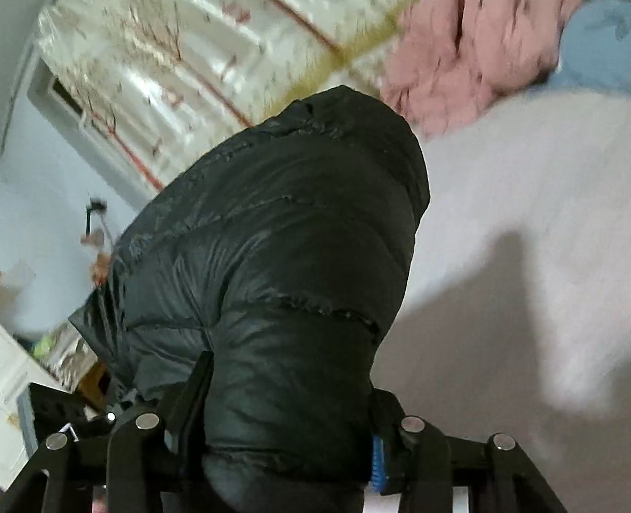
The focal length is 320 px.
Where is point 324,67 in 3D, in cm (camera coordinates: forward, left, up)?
(107.0, -5.0, 71.8)

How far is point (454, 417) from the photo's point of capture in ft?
0.788

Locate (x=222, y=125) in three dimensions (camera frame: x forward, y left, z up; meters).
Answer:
(1.331, 0.405, 0.601)

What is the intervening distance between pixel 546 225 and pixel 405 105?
860mm

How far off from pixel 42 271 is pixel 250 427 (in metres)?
2.266

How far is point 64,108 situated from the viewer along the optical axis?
1.532 meters

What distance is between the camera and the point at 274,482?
6.4 centimetres

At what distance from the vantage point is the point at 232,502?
60mm

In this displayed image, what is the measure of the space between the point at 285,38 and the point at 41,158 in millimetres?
1814

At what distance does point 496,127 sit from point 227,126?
1125 mm

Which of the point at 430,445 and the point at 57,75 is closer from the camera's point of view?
the point at 430,445

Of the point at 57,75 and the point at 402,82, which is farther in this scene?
the point at 57,75

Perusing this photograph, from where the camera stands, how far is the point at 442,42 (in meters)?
0.716

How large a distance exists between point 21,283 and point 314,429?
2.267 m

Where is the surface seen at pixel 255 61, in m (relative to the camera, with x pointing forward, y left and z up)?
(1.095, 0.215, 0.784)

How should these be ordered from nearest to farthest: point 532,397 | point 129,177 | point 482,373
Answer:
point 532,397, point 482,373, point 129,177

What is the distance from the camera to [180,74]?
1246 millimetres

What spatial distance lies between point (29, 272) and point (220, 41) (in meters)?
1.794

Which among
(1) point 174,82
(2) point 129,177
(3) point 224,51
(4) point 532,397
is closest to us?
(4) point 532,397

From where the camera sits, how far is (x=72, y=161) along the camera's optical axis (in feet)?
5.034

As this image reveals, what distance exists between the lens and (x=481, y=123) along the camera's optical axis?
2.225ft

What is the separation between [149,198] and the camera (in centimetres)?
179.3
